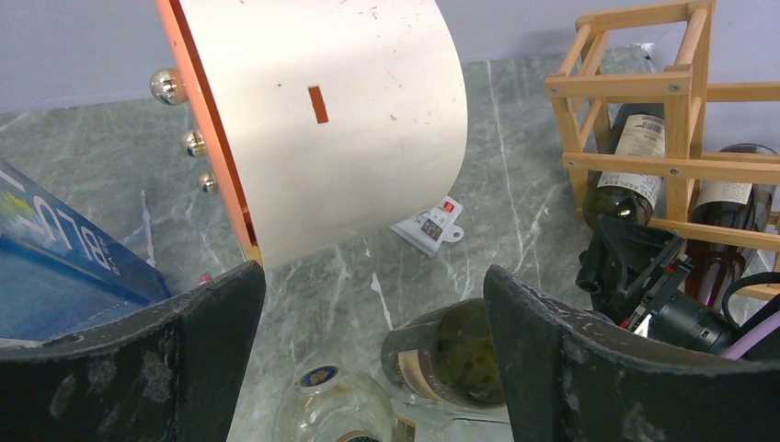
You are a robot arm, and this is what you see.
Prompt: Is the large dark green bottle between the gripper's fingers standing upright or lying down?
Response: It is lying on its side.

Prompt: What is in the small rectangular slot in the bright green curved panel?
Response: The curved panel is white or cream, not green; its slot shows orange-brown.

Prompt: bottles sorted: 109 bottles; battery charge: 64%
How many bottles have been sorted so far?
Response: So far, 109 bottles have been sorted.

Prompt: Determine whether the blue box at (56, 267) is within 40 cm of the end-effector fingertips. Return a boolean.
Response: True

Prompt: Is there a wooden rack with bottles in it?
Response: Yes, at the upper right.

